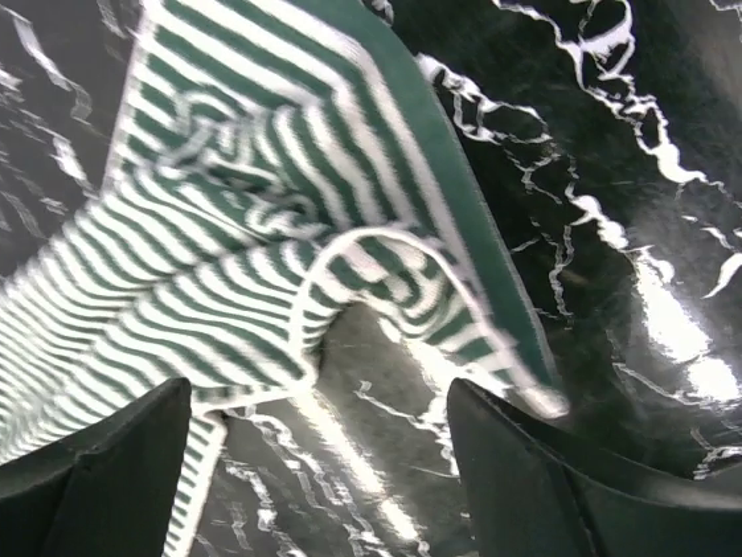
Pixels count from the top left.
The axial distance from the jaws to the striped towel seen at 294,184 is 141mm.
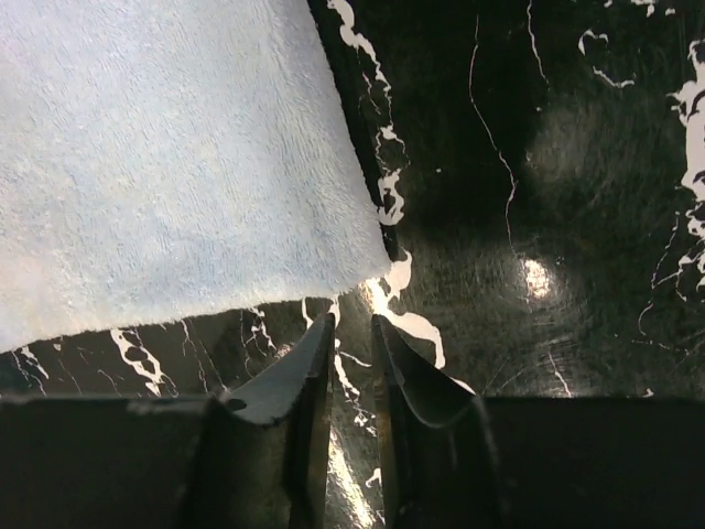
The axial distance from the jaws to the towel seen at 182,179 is 65mm.
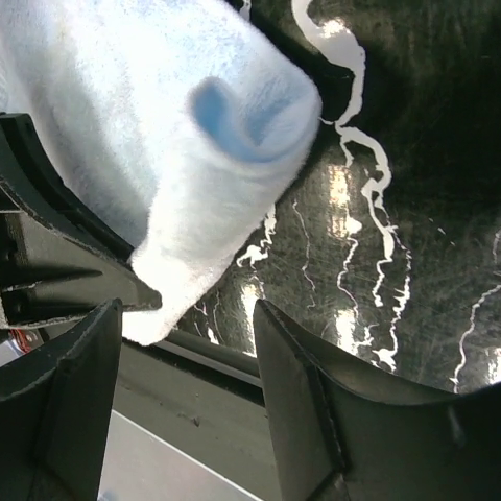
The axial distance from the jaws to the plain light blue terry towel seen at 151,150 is 104mm.
